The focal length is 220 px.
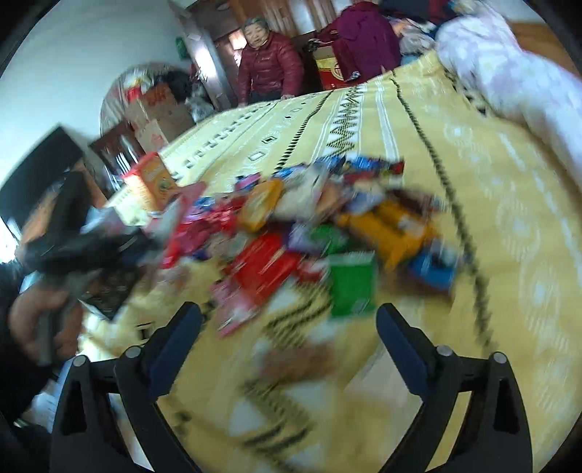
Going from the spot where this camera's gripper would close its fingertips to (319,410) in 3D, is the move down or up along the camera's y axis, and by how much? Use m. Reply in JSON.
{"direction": "down", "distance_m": 0.102}

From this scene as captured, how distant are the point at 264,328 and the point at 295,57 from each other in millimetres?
1477

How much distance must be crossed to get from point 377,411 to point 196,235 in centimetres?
34.5

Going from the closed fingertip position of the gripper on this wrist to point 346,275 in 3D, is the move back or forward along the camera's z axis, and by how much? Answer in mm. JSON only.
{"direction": "forward", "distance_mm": 98}

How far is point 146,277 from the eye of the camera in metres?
0.35

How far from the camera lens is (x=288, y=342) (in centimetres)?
21.0

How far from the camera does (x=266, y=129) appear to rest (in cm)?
68.9

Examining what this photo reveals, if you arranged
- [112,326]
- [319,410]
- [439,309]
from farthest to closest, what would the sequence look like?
[112,326], [439,309], [319,410]

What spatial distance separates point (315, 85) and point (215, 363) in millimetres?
1757

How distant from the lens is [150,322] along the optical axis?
27.1cm

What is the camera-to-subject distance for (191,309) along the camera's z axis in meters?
0.10

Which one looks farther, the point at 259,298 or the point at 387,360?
the point at 259,298

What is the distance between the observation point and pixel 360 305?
20.9 centimetres

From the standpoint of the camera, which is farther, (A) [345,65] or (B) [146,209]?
(A) [345,65]

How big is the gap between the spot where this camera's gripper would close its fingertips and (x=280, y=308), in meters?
0.12

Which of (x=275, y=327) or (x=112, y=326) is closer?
(x=275, y=327)

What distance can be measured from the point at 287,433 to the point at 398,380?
0.10 m

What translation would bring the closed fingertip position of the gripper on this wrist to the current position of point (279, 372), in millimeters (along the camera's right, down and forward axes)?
(-11, 82, 49)

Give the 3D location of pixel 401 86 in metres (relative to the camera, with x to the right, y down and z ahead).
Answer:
(0.494, -0.694, 0.726)

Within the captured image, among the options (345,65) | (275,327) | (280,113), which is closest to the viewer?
(275,327)

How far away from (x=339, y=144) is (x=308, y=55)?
1330 mm

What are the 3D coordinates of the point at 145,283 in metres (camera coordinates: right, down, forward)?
(-0.264, 0.076, 0.338)

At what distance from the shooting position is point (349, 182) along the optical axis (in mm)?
283

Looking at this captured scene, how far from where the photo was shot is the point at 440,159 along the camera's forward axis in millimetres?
328

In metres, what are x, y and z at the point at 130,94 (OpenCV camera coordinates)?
(-1.408, -1.287, 1.234)

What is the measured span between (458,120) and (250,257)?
22.55 inches

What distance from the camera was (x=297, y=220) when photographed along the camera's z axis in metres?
0.27
